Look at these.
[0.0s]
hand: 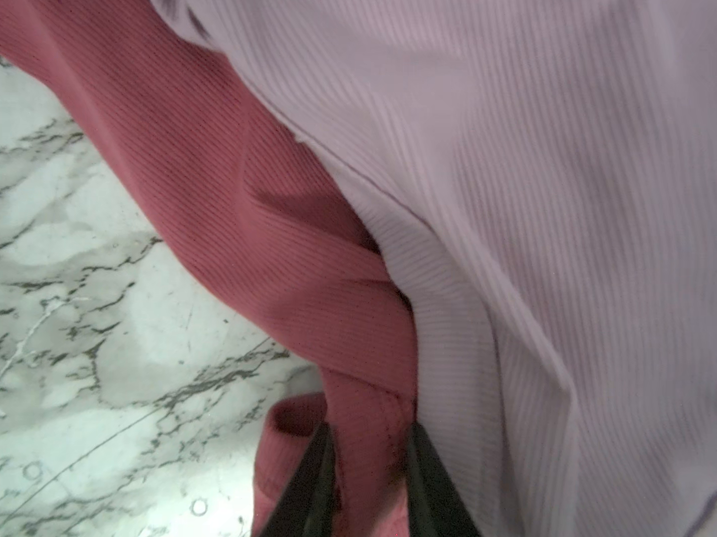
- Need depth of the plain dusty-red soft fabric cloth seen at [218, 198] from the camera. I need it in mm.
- Approximately 101 millimeters.
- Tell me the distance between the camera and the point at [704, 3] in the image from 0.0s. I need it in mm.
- Approximately 66 millimeters.
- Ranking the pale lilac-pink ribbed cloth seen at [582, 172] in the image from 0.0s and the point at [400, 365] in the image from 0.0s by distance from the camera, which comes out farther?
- The point at [400, 365] in the image from 0.0s.
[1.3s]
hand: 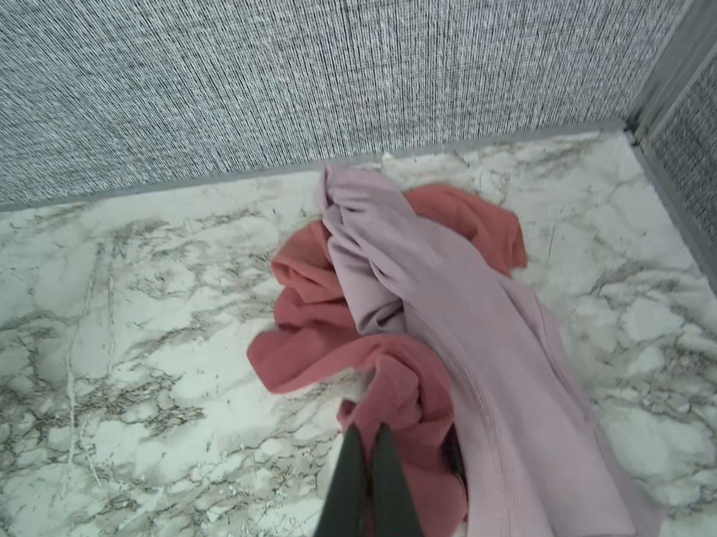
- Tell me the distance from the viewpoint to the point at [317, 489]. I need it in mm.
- Approximately 329 millimeters.
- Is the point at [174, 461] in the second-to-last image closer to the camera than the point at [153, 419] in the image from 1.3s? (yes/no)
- Yes.
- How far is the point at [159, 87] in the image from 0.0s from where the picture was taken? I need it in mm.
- Approximately 96 millimeters.
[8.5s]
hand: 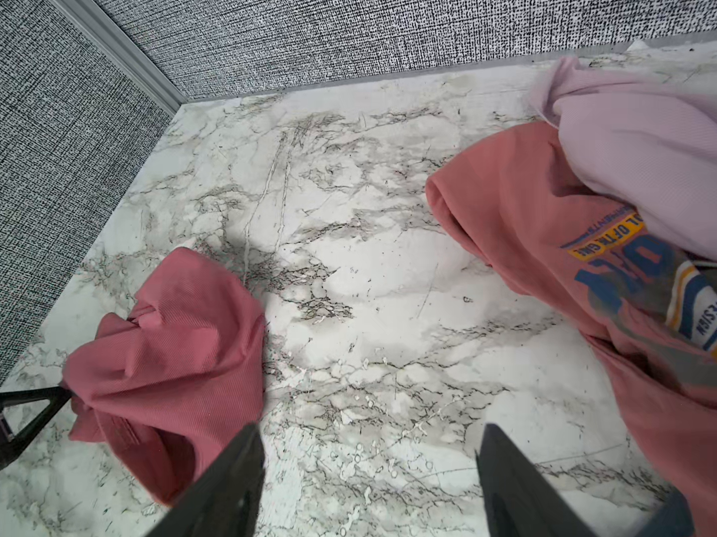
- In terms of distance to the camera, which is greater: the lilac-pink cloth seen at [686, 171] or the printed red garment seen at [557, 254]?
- The printed red garment.
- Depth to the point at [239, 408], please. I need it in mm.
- Approximately 318 millimeters.
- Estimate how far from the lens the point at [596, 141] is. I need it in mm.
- Approximately 211 millimeters.
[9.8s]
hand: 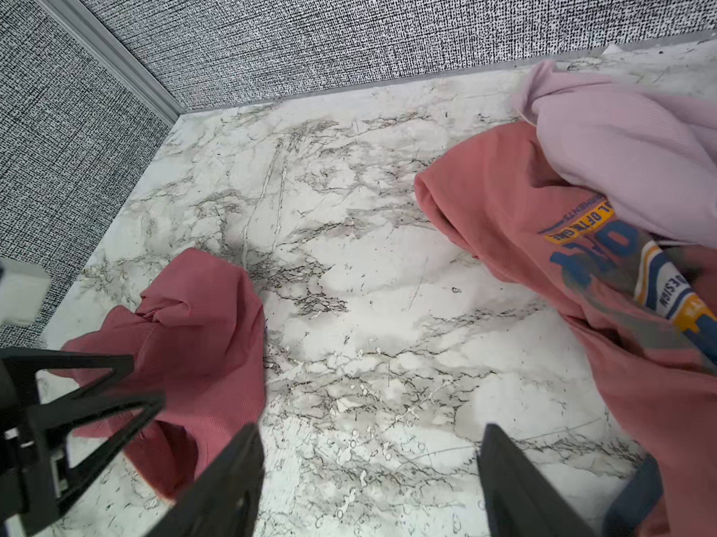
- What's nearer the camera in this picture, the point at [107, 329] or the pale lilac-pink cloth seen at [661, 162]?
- The pale lilac-pink cloth seen at [661, 162].
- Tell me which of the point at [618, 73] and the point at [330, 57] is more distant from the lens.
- The point at [330, 57].
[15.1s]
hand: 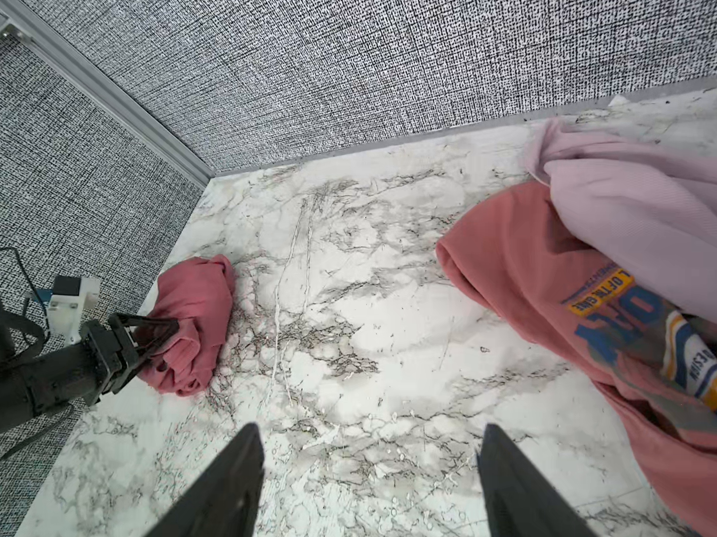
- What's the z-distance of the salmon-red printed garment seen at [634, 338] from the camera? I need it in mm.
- Approximately 206 millimeters.
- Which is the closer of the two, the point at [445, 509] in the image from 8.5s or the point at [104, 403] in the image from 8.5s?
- The point at [445, 509] in the image from 8.5s.
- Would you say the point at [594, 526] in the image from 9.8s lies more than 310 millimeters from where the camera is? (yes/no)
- No.
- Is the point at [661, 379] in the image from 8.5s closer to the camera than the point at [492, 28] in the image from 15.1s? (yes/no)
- Yes.
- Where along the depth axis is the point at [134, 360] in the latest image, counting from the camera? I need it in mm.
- Approximately 411 millimeters.
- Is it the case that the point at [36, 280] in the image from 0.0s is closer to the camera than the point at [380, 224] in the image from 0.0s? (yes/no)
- No.
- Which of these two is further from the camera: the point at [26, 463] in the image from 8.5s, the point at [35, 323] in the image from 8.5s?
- The point at [35, 323] in the image from 8.5s.
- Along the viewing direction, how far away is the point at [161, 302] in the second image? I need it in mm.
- Approximately 452 millimeters.
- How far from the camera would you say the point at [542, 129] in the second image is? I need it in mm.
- Approximately 481 millimeters.
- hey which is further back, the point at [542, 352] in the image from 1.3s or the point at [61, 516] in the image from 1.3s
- The point at [61, 516] in the image from 1.3s.
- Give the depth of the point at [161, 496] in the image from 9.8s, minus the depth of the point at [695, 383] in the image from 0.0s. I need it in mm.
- 258 millimeters.
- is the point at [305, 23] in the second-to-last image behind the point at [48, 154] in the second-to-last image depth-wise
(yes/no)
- No.
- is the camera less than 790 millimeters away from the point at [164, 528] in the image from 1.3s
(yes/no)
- Yes.
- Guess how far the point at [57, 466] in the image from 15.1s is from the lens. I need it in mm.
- Approximately 577 millimeters.
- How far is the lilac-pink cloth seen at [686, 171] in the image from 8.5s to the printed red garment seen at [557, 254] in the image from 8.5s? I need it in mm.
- Approximately 71 millimeters.
